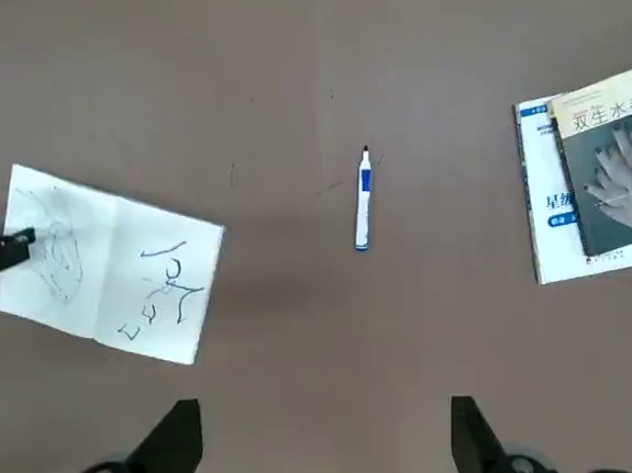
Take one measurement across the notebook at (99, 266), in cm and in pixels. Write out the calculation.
Real span ≈ 25.4 cm
Opposite edges: (29, 245), (208, 299)
Span in pixels = √((208 − 29)² + (299 − 245)²) = 187 px
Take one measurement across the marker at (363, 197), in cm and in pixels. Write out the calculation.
Real span ≈ 13.6 cm
Opposite edges: (362, 250), (365, 146)
Span in pixels = √((365 − 362)² + (250 − 146)²) = 104 px
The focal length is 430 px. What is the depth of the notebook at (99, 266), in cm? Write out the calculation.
Depth = focal length × real span ÷ span in pixels = 430 × 25.4 ÷ 187 = 58.4 cm
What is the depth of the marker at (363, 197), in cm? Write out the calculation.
Depth = focal length × real span ÷ span in pixels = 430 × 13.6 ÷ 104 = 56.2 cm
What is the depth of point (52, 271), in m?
0.58
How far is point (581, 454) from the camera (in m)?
0.63
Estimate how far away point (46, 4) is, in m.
0.52
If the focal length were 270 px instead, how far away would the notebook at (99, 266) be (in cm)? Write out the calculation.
Depth = focal length × real span ÷ span in pixels = 270 × 25.4 ÷ 187 = 36.7 cm
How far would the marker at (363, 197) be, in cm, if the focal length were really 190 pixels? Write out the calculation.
Depth = focal length × real span ÷ span in pixels = 190 × 13.6 ÷ 104 = 24.8 cm
